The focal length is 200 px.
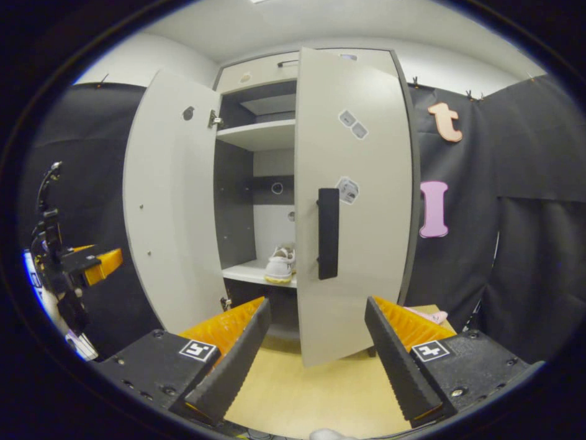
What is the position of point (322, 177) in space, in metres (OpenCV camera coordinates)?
(0.043, -0.072, 0.288)

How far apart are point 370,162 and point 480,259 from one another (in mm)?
1063

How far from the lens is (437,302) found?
84.0cm

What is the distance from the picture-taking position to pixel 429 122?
743 mm

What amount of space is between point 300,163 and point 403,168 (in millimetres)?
222

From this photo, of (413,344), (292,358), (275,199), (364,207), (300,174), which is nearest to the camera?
(413,344)

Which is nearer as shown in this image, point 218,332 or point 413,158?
point 218,332

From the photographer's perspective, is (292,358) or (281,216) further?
(281,216)

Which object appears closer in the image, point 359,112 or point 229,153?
point 359,112

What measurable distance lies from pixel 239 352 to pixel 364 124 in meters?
0.381

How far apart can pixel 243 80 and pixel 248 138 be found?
0.686 ft

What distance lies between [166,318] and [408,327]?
1.488 feet

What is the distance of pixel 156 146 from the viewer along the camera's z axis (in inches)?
11.70

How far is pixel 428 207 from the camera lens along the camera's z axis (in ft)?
2.677

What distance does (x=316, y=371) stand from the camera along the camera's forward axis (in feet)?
1.408

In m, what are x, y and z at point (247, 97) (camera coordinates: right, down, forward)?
(-0.152, -0.424, 0.493)

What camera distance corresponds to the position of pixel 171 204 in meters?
0.367

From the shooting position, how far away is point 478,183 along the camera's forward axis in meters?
0.691

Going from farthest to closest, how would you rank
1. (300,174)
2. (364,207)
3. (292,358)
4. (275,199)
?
(275,199)
(292,358)
(364,207)
(300,174)

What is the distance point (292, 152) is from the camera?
28.20 inches

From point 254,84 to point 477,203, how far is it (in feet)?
3.801

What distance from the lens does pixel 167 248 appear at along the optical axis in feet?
1.174

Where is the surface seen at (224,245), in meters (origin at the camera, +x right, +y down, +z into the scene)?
(-0.208, 0.086, 0.572)
